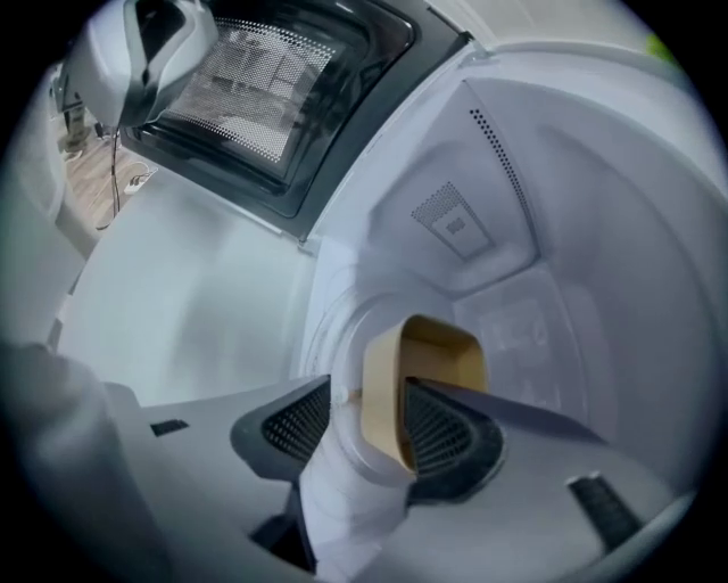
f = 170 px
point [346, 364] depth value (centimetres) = 13
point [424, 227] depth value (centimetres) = 19
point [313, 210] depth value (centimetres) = 16
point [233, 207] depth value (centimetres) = 17
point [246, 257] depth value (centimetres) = 16
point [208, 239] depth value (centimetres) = 14
